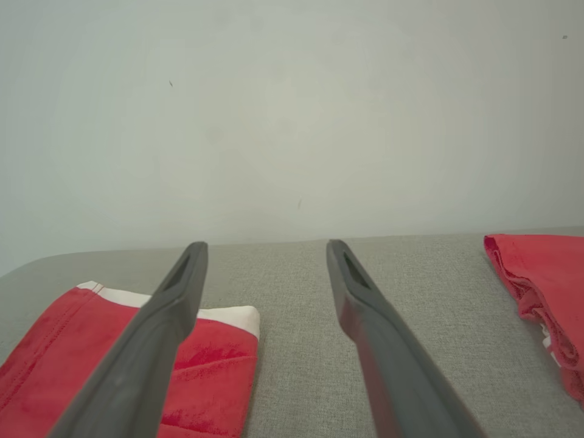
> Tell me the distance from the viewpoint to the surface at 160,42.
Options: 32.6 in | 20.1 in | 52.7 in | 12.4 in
20.1 in
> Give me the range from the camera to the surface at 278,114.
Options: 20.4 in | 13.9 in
20.4 in
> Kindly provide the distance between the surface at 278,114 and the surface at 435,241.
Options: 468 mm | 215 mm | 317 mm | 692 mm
317 mm
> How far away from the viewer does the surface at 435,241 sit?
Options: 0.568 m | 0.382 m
0.382 m
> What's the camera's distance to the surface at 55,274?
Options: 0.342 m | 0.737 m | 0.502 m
0.502 m
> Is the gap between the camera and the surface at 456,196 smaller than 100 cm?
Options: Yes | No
Yes
